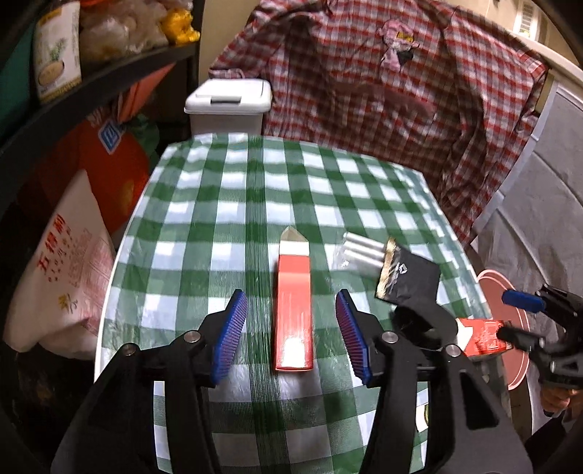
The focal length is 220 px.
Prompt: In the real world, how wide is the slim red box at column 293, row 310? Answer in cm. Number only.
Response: 2.7

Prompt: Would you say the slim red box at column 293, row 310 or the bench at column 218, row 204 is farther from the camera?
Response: bench

